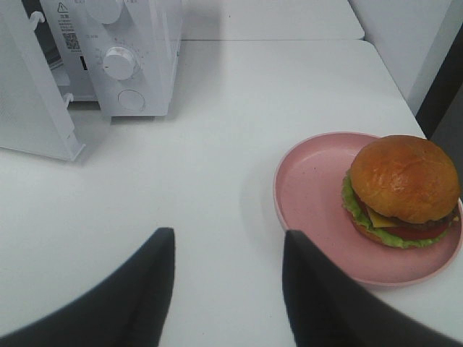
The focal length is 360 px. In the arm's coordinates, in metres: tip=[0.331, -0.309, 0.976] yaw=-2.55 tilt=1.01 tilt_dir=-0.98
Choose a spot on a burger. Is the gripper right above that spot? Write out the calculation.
Burger: pixel (403, 189)
Going straight down, the gripper lands: below the picture
Error right in the picture ≈ 0.163 m
Error up in the picture ≈ 0.130 m
Picture right, in the arm's axes = (cos(yaw), sin(yaw)) = (cos(-2.55), sin(-2.55)) = (-0.830, -0.558)
Picture up, in the arm's axes = (-sin(yaw), cos(yaw)) = (0.558, -0.830)
Move = error right * picture right + error up * picture up = 0.163 * (-0.830, -0.558) + 0.130 * (0.558, -0.830) = (-0.063, -0.199) m
Target = tip + move = (0.331, -0.309) + (-0.063, -0.199) = (0.268, -0.508) m
Length of the move = sqrt((-0.063)^2 + (-0.199)^2) = 0.209 m
Lined up (within 0.02 m)? 0.209 >= 0.02, so no
